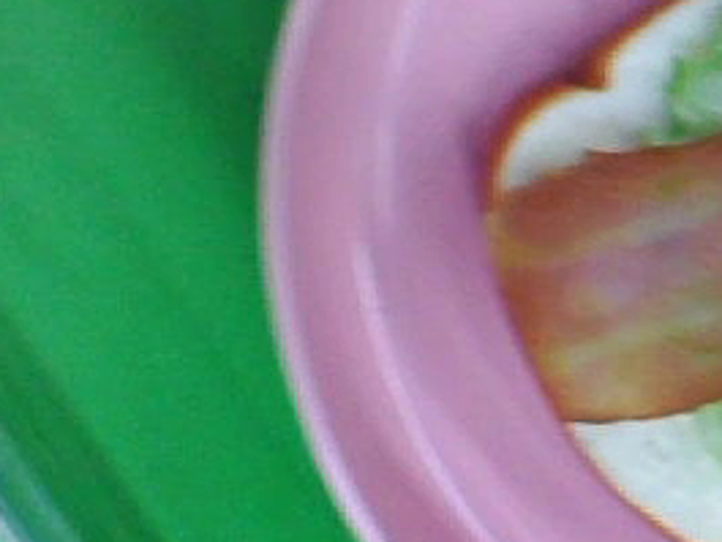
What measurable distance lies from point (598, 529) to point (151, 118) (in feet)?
0.371

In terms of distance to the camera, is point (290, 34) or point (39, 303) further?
point (39, 303)

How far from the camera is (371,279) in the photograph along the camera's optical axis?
240 millimetres

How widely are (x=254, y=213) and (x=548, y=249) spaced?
60mm

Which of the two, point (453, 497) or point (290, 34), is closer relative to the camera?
point (290, 34)

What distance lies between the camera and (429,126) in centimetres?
24.1

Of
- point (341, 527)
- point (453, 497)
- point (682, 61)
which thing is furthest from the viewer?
point (341, 527)

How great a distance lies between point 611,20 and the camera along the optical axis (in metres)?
0.234

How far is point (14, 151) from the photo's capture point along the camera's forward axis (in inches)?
10.33

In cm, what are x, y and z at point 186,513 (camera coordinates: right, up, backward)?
(-3.3, -4.7, -26.9)

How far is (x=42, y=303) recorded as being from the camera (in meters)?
0.267

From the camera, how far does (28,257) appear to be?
0.265 meters

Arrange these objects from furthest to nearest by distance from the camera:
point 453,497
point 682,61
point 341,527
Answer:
point 341,527 > point 453,497 > point 682,61

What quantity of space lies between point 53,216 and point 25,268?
0.011 metres

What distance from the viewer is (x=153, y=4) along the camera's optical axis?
0.254 metres

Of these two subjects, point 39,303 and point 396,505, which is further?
point 39,303

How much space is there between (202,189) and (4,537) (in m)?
0.080

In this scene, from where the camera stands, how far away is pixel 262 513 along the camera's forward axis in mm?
267

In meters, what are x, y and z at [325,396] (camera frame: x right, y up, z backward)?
(-0.006, -0.021, -0.230)

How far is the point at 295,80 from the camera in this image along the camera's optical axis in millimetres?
222

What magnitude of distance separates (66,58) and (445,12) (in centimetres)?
7.2

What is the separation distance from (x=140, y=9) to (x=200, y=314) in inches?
2.28

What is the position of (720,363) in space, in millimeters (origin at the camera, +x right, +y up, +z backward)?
(61, -16, -222)
